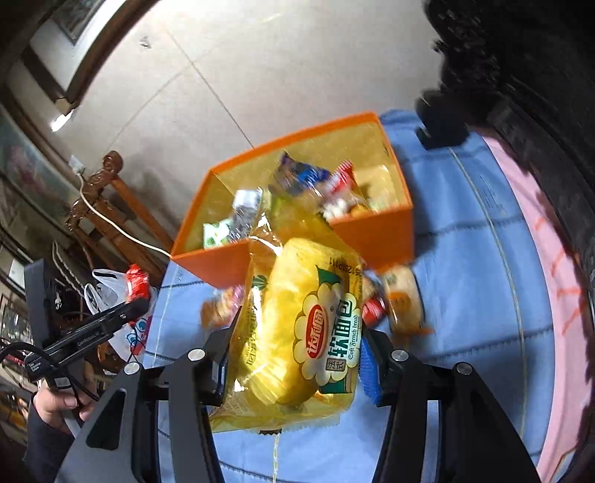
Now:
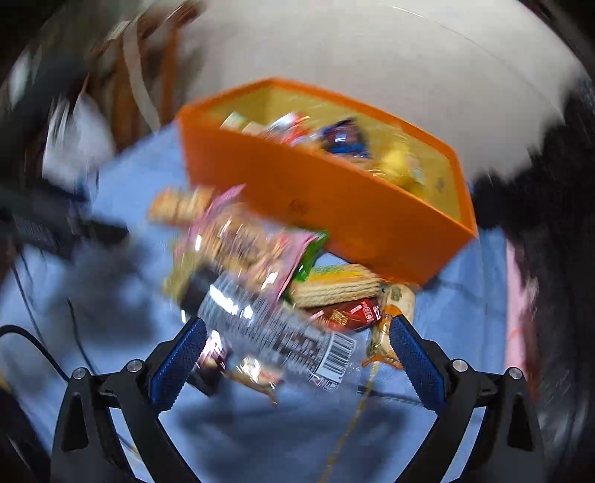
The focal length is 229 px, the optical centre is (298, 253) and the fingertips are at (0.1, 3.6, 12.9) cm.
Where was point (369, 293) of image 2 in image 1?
[370, 295]
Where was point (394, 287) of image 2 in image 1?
[388, 275]
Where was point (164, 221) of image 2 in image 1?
[216, 325]
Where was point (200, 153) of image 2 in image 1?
[204, 271]
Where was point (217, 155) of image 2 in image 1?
[216, 267]
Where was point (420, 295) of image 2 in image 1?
[417, 262]
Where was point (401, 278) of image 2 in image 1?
[391, 262]
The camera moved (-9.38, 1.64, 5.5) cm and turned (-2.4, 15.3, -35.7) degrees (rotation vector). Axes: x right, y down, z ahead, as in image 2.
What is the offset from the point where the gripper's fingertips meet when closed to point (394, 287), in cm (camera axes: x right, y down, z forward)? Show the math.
Same point in image 1: (388, 275)
Lens distortion: small
Without the rotation = (388, 275) rotated by (2.4, -15.3, 35.7) degrees = (301, 293)
Parallax in x = 301 - 394 = -93 px
Pixels from centre = 301 - 298 = 3 px
Depth = (focal length · move right - pixels from centre · move ahead) / parallax = (229 · (-9.38) - 3 · 5.5) / (-93) = (-2148.02 - 16.5) / (-93) = -2164.52 / (-93) = 23.3 cm
Right of the camera ≈ 10.6 cm
Down from the camera ≈ 3.8 cm
From the fingertips = (right, down, depth) - fingertips = (10.6, 3.8, 23.3) - (0.1, 3.6, 12.9) = (10.5, 0.2, 10.4) cm
Would closing now pinch that exact spot? no
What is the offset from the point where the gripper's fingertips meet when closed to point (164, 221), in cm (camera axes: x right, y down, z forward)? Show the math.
Same point in image 1: (216, 325)
Lens distortion: too large to triangulate
Depth by eye ≈ 23.7 cm
Right of the camera ≈ -15.9 cm
Down from the camera ≈ -3.8 cm
From the fingertips = (right, down, depth) - fingertips = (-15.9, -3.8, 23.7) - (0.1, 3.6, 12.9) = (-16.0, -7.4, 10.8) cm
Would closing now pinch that exact spot? no
